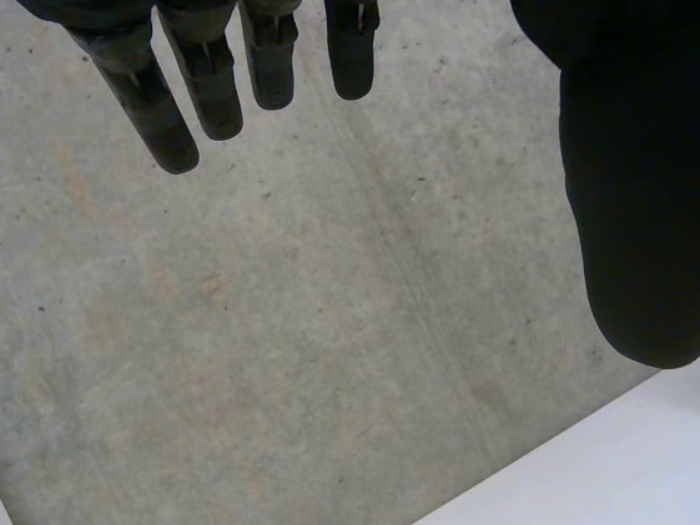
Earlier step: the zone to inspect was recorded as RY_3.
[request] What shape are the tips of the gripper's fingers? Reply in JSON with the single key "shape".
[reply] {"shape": "rounded"}
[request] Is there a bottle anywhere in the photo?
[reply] No, there isn't.
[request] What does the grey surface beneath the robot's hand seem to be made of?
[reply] Concrete
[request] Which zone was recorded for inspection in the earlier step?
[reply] RY_3
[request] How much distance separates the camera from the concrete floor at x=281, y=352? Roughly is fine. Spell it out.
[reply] Sixty-five centimetres
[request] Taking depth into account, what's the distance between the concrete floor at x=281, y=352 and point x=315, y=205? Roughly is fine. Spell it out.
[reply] Twenty-one centimetres
